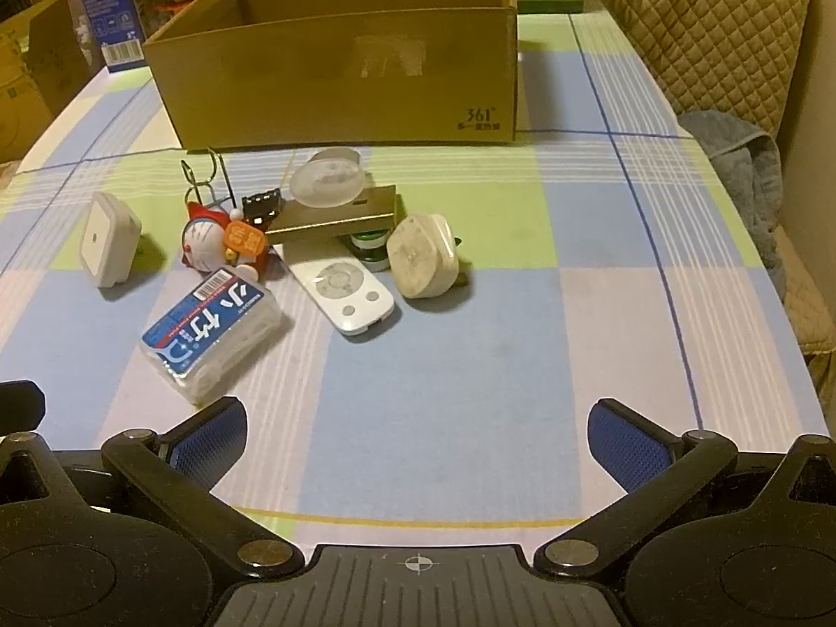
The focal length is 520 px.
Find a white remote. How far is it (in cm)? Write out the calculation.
Pixel: (350, 296)
Edges: (311, 298), (357, 260)
Size in pixels = sqrt((357 - 311)^2 + (298 - 260)^2) = 60 px
Actual size: about 3.9 cm
Distance from the camera = focal length * actual size / size in pixels = 520 * 3.9 / 60 = 33.8 cm
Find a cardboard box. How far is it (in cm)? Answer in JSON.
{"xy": [362, 47], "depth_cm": 38.6}
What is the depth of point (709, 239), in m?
0.352
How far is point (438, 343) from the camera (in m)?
0.315
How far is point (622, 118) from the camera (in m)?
0.468
